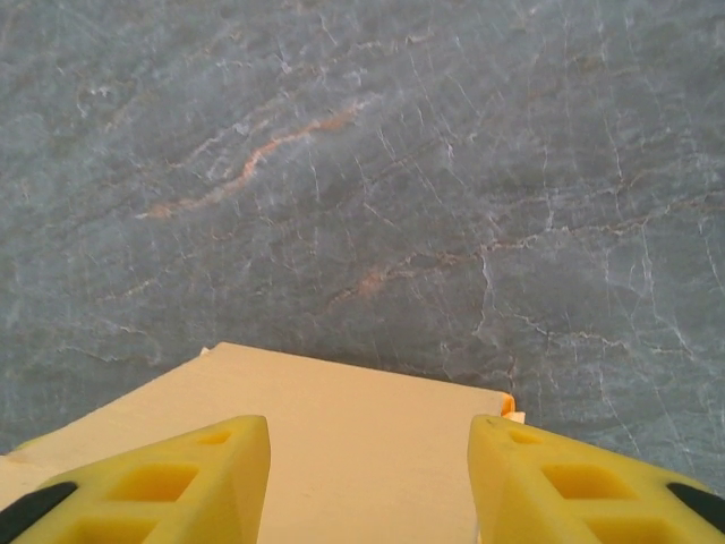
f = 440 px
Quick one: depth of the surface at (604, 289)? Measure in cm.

20.0 centimetres

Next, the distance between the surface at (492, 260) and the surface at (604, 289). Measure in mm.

52 millimetres

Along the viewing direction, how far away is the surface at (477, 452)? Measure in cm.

8.7 centimetres

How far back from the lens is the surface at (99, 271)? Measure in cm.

32.1 centimetres

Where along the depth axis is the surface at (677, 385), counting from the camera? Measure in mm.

185 millimetres

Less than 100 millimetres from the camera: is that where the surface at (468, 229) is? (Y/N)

N

